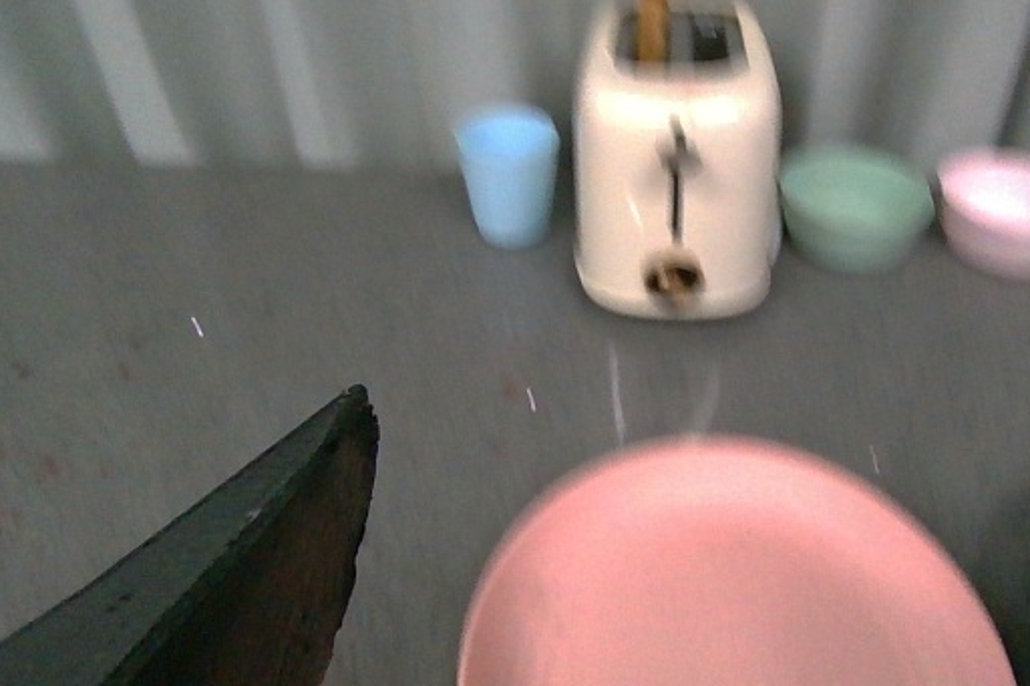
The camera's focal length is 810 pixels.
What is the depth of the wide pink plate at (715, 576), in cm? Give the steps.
Physical span ≈ 22.0 cm
Edges: (481, 577), (962, 577)
Span in the image = 962 - 481 = 481 px
Distance from the camera = focal length * physical span / span in the image = 810 * 22.0 / 481 = 37.0 cm
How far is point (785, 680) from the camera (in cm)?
35.2
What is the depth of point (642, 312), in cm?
56.4
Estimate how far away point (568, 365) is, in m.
0.52
